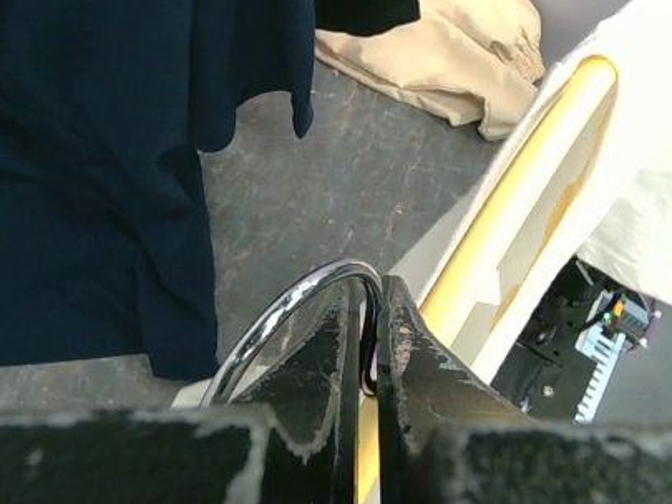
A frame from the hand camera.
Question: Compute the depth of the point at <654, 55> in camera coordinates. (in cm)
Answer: About 20.8 centimetres.

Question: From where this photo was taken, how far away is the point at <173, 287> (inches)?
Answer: About 23.4 inches.

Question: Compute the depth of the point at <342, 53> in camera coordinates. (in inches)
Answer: 30.7 inches.

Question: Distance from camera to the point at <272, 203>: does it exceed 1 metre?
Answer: Nope.

